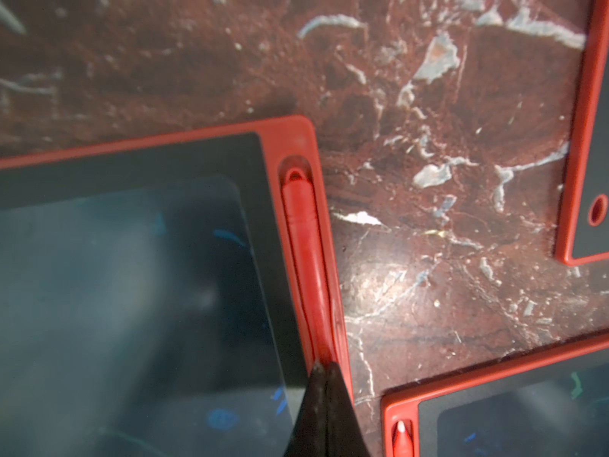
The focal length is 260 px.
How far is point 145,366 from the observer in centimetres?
9.2

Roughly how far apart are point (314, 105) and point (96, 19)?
5.4cm

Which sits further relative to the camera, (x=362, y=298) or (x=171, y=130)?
(x=362, y=298)

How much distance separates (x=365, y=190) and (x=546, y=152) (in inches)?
2.56

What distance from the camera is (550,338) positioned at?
0.11 m

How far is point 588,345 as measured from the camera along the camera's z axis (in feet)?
0.35

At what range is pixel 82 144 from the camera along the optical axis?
0.07 metres

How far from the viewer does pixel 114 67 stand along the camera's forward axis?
68mm

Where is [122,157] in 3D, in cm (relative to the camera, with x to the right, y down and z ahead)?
(-4.9, -1.8, 7.3)

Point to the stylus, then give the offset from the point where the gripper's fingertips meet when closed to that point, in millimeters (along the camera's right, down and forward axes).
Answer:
[303, 253], offset (-8, -43, -13)

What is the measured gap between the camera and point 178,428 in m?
0.10

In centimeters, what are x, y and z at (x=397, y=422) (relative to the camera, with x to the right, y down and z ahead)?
(4.2, 8.1, 11.1)

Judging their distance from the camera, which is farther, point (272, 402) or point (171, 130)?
point (272, 402)

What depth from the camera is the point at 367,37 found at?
0.226 ft

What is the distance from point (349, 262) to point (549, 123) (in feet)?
0.26

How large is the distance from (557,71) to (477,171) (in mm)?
36

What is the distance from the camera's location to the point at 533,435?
0.398ft
